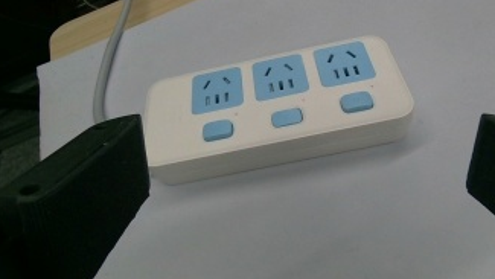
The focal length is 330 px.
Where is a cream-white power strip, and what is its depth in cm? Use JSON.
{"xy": [311, 102], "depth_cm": 20.0}
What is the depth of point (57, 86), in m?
0.292
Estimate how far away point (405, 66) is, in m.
0.242
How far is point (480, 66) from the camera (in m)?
0.232
